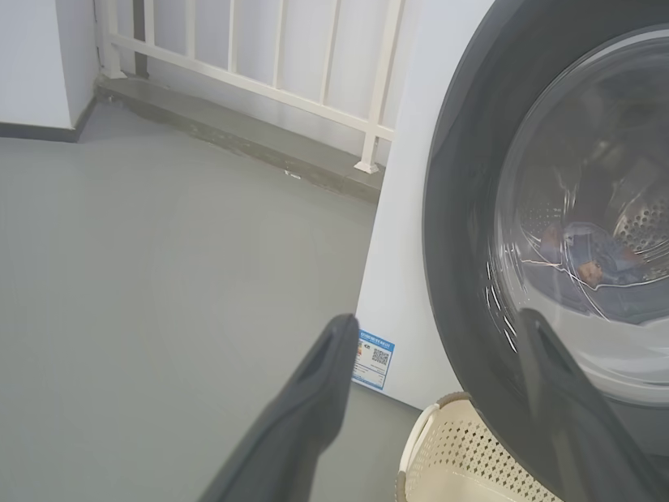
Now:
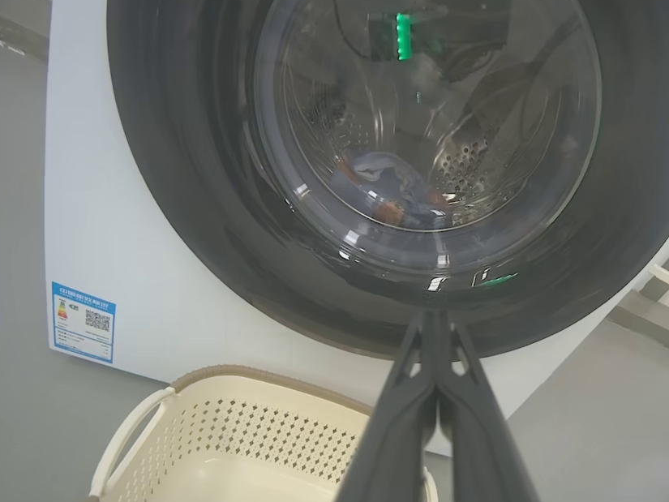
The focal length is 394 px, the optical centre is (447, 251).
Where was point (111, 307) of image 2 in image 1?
[391, 347]
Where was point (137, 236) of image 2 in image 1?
[415, 295]
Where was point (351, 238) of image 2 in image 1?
[564, 293]
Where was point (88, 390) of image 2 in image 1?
[367, 408]
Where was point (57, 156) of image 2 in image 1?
[374, 245]
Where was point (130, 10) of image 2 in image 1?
[437, 156]
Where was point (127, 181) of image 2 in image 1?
[414, 258]
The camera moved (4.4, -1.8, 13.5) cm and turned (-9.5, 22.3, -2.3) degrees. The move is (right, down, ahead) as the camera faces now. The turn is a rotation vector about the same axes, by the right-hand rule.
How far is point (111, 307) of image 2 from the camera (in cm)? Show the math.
Match in image 1: (391, 347)
Lens distortion: too large to triangulate
Depth by eye ≈ 42.4 cm
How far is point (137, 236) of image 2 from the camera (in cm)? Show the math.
Match in image 1: (415, 295)
Lens distortion: too large to triangulate
Depth by eye ≈ 37.9 cm
